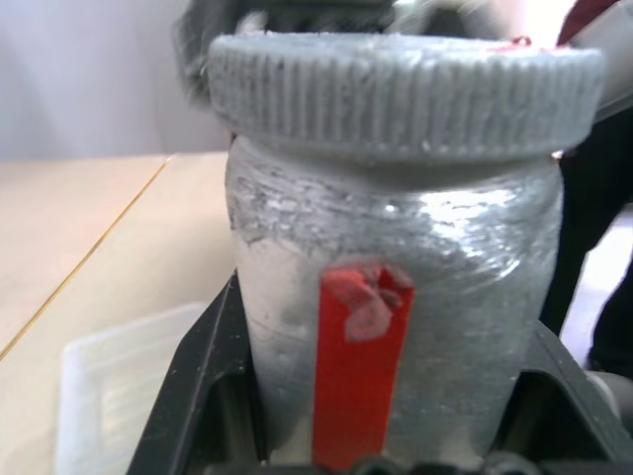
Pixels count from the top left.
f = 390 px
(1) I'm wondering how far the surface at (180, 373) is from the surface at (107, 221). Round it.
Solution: About 0.43 m
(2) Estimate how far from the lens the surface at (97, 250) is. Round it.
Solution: About 0.38 m
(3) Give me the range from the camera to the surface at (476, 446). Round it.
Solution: About 0.06 m
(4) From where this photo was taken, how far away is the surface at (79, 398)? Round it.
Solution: About 0.24 m
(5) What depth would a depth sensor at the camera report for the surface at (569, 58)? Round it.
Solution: About 0.05 m
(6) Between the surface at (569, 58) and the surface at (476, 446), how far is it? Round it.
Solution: About 0.06 m
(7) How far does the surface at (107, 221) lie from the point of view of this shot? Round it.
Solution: About 0.43 m
